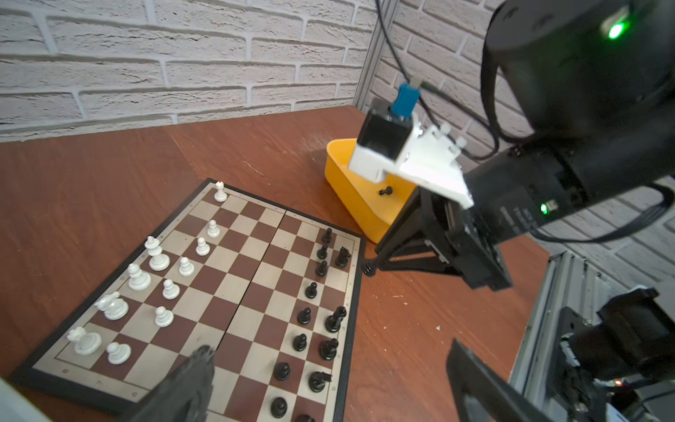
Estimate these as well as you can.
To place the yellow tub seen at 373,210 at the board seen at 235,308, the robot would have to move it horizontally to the left in the image.
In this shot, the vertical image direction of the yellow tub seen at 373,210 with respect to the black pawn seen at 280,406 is up.
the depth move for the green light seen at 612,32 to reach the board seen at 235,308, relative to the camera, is farther
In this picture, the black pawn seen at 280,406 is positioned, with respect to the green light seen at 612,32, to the left.
